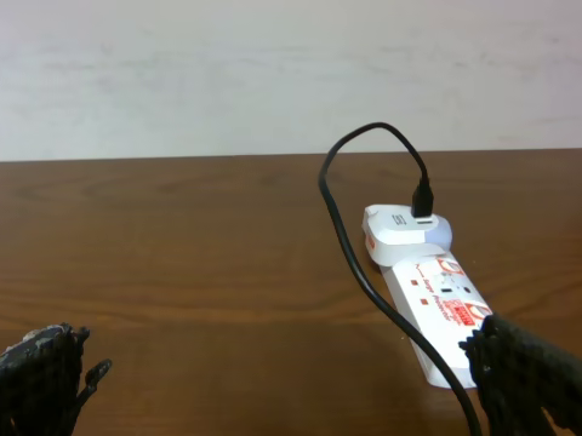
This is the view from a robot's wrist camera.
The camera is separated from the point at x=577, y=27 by 54.5 centimetres.
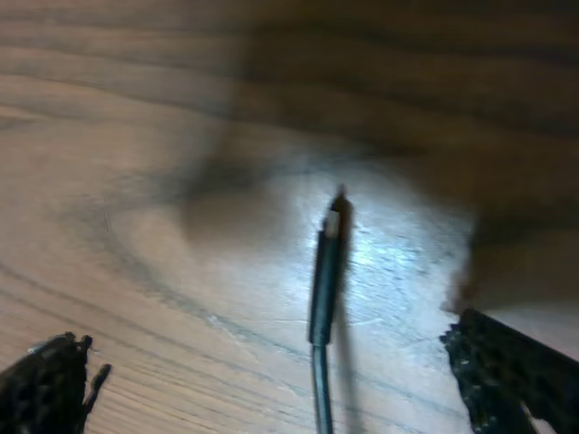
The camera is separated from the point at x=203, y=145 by 10.6 centimetres.
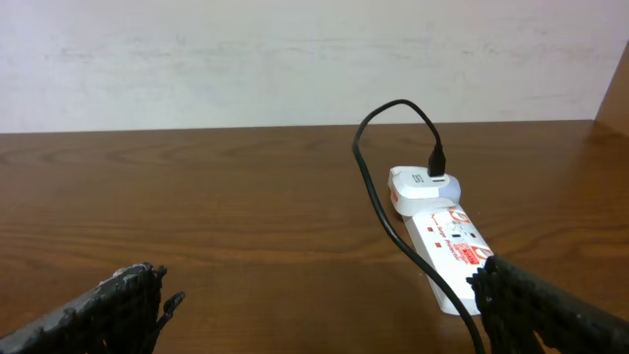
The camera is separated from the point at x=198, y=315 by 27.0 centimetres.
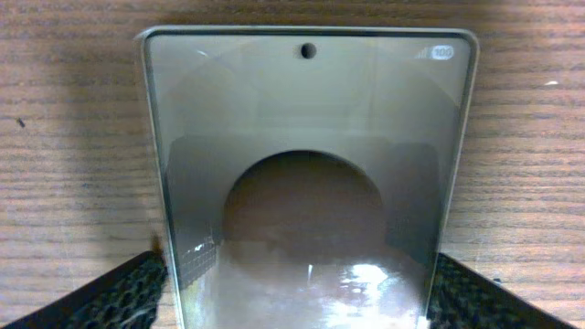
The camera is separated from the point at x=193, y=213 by 9.0 centimetres.
